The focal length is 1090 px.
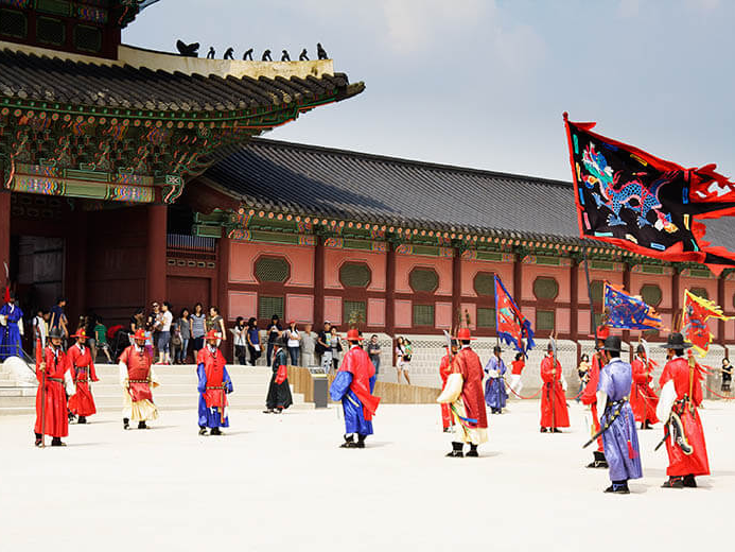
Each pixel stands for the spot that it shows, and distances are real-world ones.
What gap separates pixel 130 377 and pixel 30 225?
10.0 m

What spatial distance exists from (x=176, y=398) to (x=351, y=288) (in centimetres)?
804

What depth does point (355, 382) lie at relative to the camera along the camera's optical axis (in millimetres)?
14774

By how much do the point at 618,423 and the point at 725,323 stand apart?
2768 centimetres

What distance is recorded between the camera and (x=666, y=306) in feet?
114

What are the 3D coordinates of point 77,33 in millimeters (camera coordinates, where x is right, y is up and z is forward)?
(-6764, 5661, 25615)

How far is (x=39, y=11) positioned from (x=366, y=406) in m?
14.9

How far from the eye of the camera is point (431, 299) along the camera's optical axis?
3004cm

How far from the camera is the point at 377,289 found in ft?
95.6

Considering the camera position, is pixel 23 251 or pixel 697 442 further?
pixel 23 251

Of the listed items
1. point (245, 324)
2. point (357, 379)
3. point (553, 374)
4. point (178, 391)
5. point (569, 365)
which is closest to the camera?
point (357, 379)

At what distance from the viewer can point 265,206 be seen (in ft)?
83.3

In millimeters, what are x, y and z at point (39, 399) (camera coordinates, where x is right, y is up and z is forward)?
(-4209, -1587, 14085)

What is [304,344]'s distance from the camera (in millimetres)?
26571

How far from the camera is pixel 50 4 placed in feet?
82.2

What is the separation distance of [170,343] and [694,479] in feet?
52.1

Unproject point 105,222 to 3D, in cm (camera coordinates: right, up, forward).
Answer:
(-627, 128, 2625)

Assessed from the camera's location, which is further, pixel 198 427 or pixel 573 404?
pixel 573 404

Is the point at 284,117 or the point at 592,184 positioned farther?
the point at 284,117

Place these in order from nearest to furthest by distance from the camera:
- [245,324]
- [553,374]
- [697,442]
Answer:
[697,442]
[553,374]
[245,324]

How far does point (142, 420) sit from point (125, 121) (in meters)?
7.76

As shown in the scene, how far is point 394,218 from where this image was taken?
90.5 ft

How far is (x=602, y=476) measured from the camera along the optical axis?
11.6 meters
